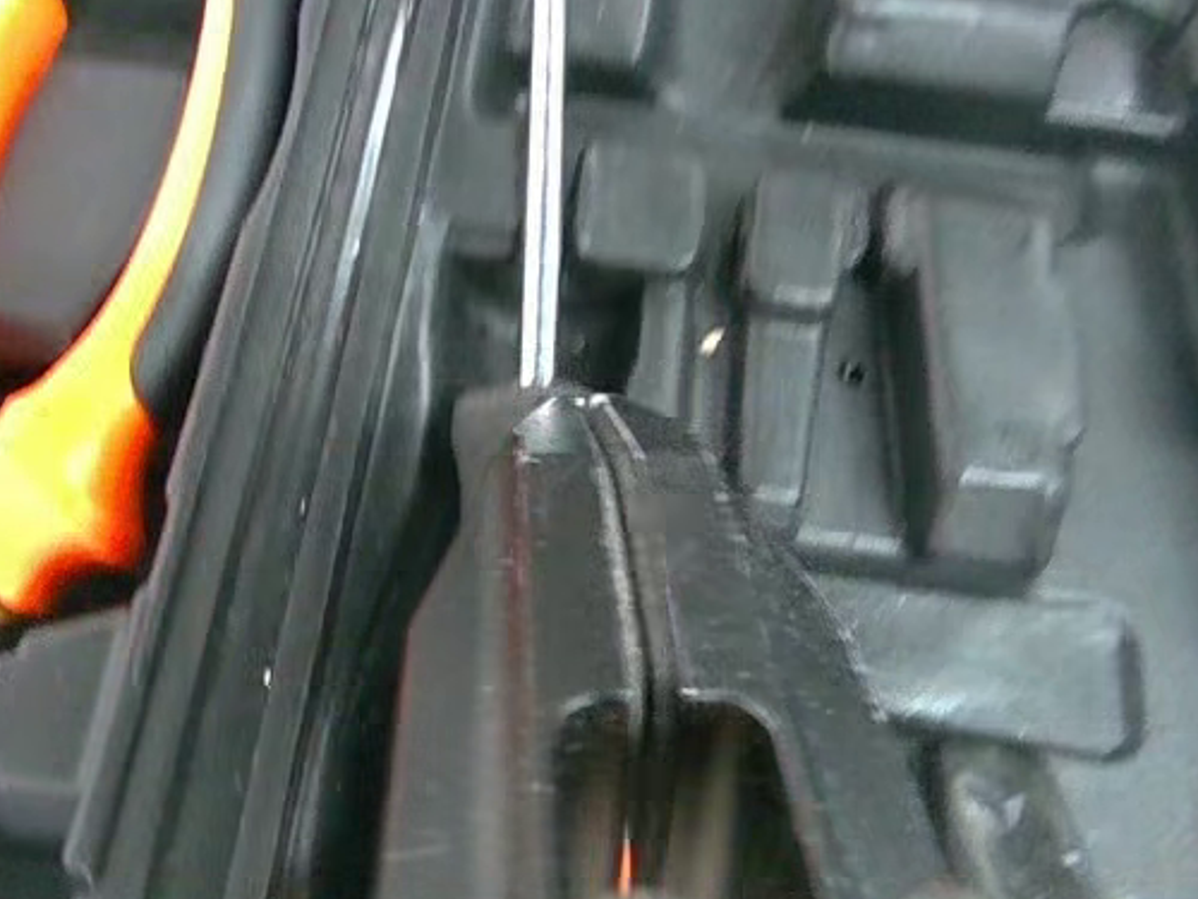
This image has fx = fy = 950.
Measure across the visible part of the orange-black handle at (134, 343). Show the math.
Actual span ≈ 8.7 cm
Edges: (9, 610), (296, 1)
Apparent span = √((296 − 9)² + (610 − 1)²) = 673 px
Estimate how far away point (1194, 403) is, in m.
0.134
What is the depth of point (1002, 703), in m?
0.118
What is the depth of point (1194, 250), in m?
0.141
